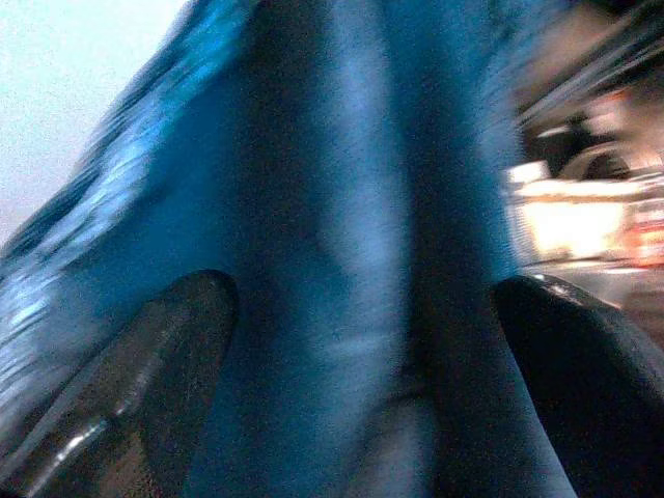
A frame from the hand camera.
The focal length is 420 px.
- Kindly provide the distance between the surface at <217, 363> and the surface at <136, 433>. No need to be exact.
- My estimate is 3 cm.
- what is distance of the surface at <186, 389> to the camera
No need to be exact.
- The depth is 7 cm.
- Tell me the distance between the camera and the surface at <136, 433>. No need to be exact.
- The surface at <136, 433> sits about 6 cm away.
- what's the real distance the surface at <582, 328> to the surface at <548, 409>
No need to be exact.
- Approximately 2 cm.
